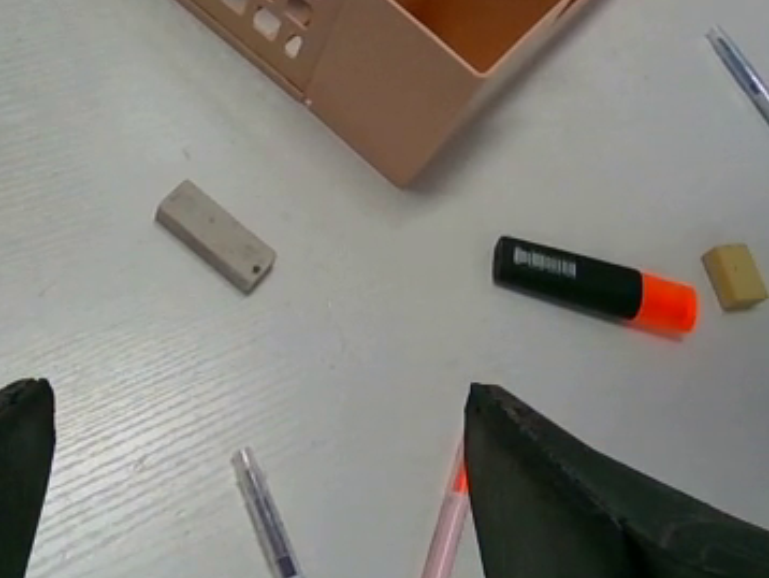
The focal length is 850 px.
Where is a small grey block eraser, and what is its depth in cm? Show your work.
Location: (187, 211)
Edge pixels: (167, 195), (263, 276)
Span in the image = √((263 - 167)² + (276 - 195)²) = 126 px
Actual span ≈ 5.5 cm
Distance = focal length × actual span / span in the image = 850 × 5.5 / 126 = 37.1 cm
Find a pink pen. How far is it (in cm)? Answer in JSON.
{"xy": [437, 572], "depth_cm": 34.2}
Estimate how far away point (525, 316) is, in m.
0.408
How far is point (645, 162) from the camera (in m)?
0.473
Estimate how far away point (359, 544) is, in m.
0.342
